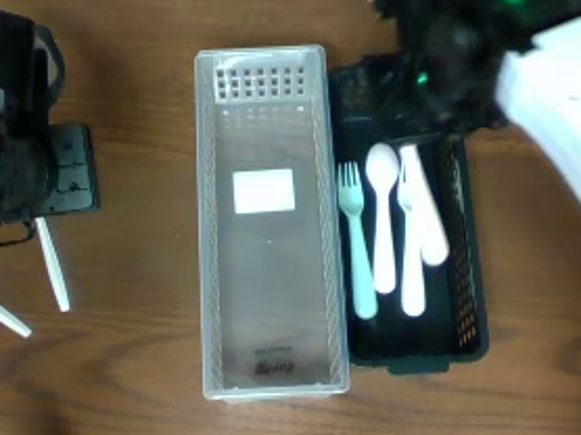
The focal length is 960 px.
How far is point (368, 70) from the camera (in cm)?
72.1
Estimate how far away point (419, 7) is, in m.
0.646
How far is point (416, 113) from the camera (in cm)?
71.6
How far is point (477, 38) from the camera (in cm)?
55.3
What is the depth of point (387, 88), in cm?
71.7
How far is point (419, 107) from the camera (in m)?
0.706
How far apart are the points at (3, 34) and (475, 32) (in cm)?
28.8
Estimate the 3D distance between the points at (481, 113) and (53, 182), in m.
0.325
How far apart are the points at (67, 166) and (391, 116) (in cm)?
24.3
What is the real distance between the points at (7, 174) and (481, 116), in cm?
36.4
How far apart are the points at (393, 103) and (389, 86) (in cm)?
1.3
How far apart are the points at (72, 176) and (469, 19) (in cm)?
31.2
